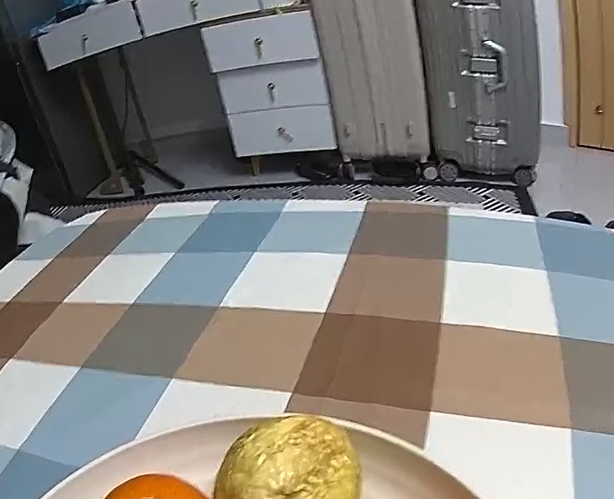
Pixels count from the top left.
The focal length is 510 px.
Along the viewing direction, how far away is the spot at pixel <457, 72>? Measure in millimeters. 1333 millimeters
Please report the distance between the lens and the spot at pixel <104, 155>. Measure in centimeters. 187.4 centimeters
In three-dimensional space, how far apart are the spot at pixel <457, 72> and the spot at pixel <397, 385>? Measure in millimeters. 1314 millimeters
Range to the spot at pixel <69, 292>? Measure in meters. 0.343 meters
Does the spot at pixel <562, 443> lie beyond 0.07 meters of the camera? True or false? true
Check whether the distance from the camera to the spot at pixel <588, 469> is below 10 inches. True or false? true
